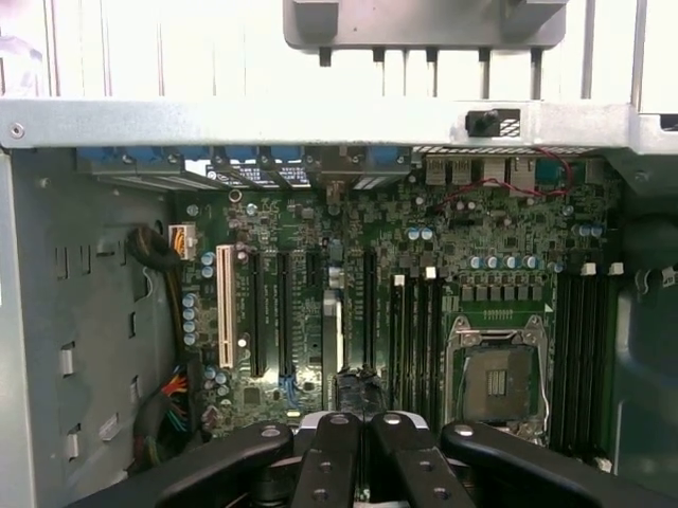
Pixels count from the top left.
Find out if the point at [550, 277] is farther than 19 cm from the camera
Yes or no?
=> yes
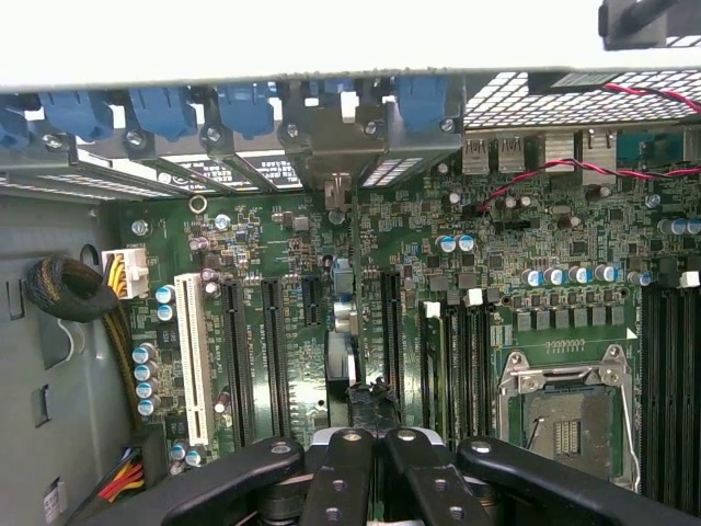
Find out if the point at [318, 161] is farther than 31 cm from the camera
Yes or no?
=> no
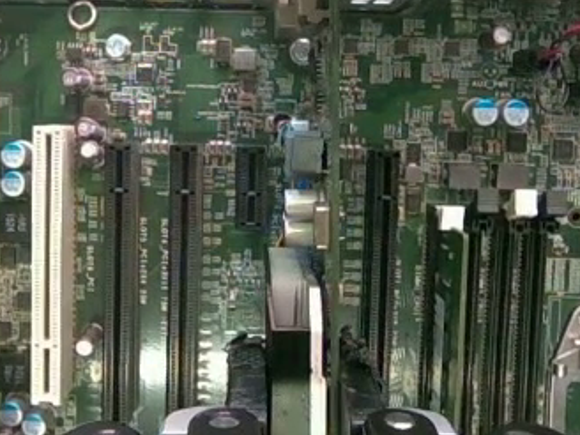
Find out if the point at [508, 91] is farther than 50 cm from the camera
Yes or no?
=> no
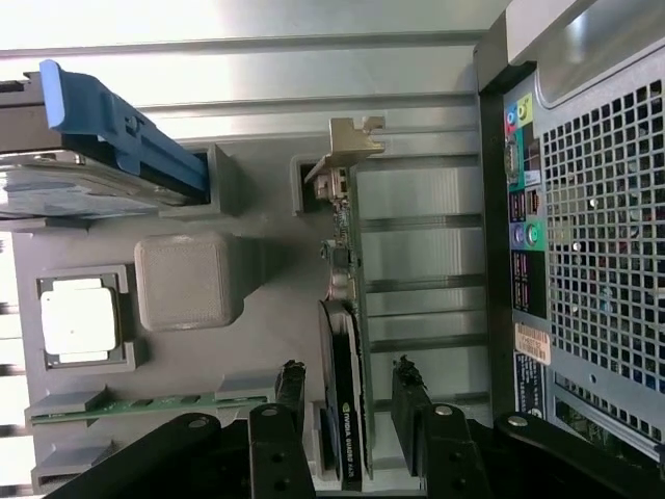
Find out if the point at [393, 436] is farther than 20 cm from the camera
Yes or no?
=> yes
